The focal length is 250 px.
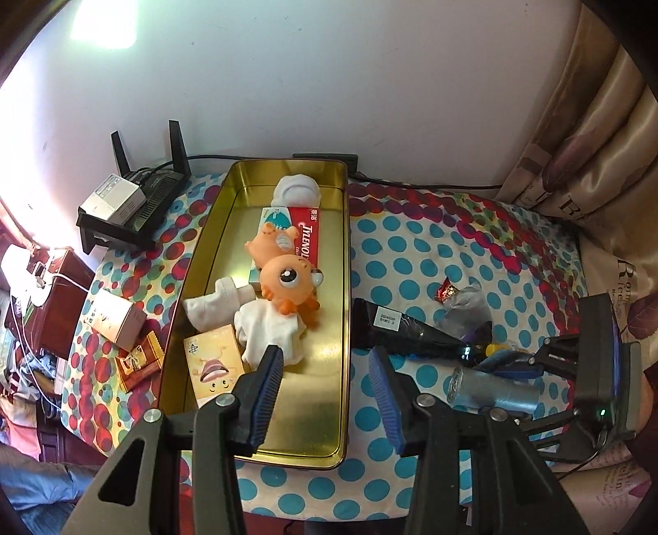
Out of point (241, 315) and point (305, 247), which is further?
point (305, 247)

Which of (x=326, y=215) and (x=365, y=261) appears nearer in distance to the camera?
(x=365, y=261)

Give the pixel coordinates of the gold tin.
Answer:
(343,370)

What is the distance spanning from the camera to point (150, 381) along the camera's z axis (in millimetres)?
212

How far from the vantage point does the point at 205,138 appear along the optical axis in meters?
0.32

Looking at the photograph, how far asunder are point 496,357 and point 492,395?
0.04 metres

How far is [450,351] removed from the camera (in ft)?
0.72

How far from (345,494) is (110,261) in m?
0.43

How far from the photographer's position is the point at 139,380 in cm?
20.5

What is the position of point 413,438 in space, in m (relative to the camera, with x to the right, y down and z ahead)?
(0.027, 0.047, 0.062)

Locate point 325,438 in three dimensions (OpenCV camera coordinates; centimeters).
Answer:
(0.0, 14.1, 19.8)

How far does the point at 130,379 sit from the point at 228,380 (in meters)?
0.14

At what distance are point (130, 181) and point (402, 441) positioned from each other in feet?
1.48

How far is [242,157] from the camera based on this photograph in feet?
1.18

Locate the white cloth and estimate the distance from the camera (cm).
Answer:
[267,329], 19.7 cm

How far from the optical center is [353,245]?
12.00 inches

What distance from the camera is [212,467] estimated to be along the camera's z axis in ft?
0.15

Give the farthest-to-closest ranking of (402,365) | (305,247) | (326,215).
1. (326,215)
2. (305,247)
3. (402,365)

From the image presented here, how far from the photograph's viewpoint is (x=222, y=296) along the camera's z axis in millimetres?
213
